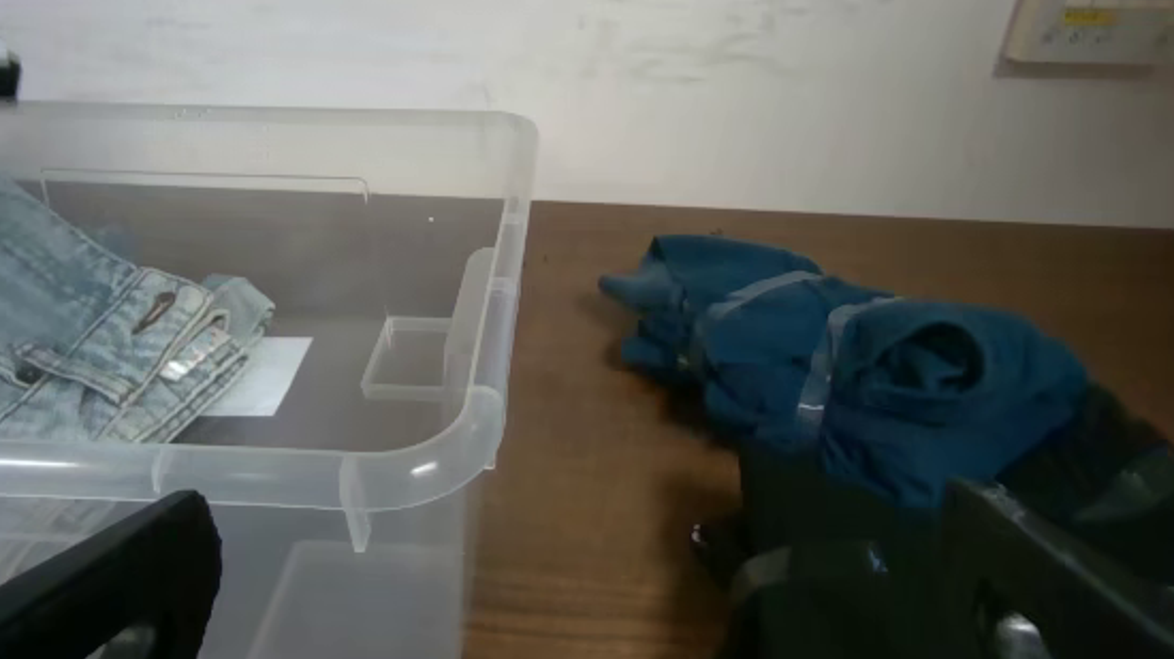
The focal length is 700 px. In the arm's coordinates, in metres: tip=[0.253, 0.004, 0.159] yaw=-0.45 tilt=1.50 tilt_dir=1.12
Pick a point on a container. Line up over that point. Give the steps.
Container: pixel (355, 205)
Where the gripper would land: below the image
Offset right in the image ≈ -0.113 m
Offset up in the image ≈ 0.307 m
Image right, in the arm's axes = (cos(yaw), sin(yaw)) = (cos(-0.45), sin(-0.45)) = (0.900, -0.435)
Image up, in the arm's axes = (-sin(yaw), cos(yaw)) = (0.435, 0.900)
Move = offset right · image right + offset up · image up = -0.113 · (0.900, -0.435) + 0.307 · (0.435, 0.900) = (0.032, 0.325) m
New position = tip + move = (0.253, 0.004) + (0.032, 0.325) = (0.285, 0.329) m
Length of the move = √(0.032² + 0.325²) = 0.327 m
Lined up already (within 0.02 m)? 0.327 ≥ 0.02, so no
